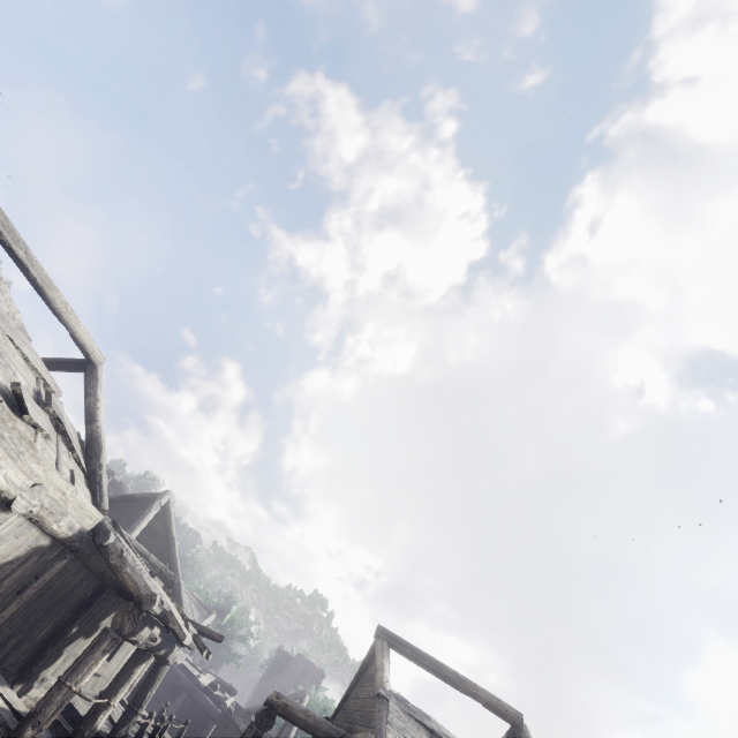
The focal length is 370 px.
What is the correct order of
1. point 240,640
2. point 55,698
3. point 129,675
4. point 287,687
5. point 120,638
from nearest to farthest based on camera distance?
point 55,698
point 120,638
point 129,675
point 240,640
point 287,687

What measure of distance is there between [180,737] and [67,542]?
12554mm

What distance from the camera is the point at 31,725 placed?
20.8 feet

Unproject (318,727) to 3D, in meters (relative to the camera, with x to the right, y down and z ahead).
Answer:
(-1.45, 10.37, 10.69)

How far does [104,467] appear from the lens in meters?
9.49

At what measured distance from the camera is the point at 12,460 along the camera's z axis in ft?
20.6

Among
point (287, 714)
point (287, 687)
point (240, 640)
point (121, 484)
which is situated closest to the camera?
point (287, 714)

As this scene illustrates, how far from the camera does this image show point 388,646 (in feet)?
39.5

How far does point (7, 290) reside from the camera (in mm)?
21734

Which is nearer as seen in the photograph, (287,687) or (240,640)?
(240,640)

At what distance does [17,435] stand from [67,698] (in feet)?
16.2

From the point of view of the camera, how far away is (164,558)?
16.4 m

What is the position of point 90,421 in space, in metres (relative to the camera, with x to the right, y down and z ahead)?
(-7.67, 1.45, 10.16)

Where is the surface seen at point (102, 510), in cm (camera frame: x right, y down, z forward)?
(-635, 336, 877)

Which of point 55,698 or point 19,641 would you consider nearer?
point 55,698

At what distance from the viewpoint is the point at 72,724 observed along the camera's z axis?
37.2ft

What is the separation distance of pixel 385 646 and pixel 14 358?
41.7ft

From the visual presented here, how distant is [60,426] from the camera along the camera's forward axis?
25.8 feet

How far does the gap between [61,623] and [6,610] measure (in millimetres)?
2162

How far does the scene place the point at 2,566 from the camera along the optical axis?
23.0ft

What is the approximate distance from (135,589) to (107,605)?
12.9 ft

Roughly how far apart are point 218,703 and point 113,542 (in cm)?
2233
